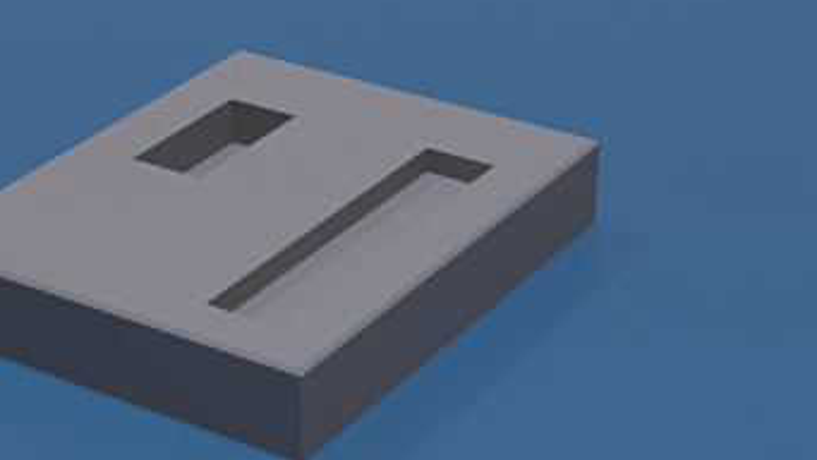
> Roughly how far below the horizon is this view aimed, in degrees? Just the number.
27
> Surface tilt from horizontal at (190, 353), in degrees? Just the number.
89
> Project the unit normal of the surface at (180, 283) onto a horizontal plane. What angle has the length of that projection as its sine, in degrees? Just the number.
0
